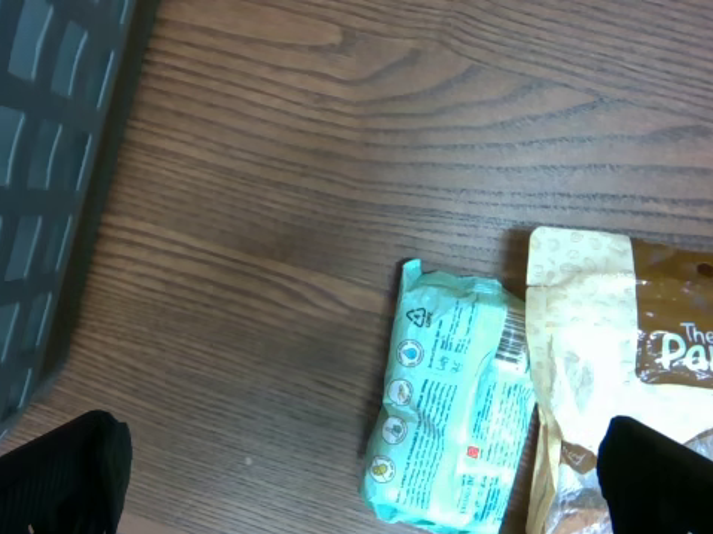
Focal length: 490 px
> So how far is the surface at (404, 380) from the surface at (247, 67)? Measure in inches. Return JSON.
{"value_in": 6.9}
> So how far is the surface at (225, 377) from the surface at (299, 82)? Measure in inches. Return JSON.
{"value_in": 6.3}
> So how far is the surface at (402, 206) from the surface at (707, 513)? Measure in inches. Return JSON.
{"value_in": 7.6}
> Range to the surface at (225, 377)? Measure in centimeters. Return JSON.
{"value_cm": 26.0}
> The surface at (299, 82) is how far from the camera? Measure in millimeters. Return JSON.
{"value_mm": 246}
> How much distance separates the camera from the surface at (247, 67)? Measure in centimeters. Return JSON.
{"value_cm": 24.7}
